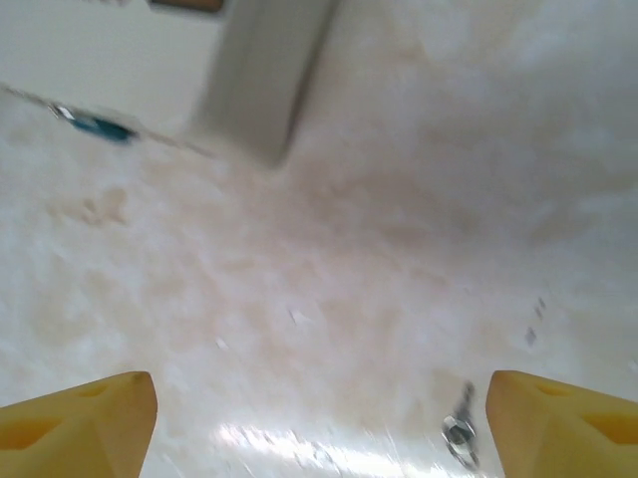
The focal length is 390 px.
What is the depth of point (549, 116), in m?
0.183
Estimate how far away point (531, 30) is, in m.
0.188
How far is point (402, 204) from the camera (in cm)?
20.2
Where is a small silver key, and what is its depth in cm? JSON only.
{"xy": [462, 425], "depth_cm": 18.4}
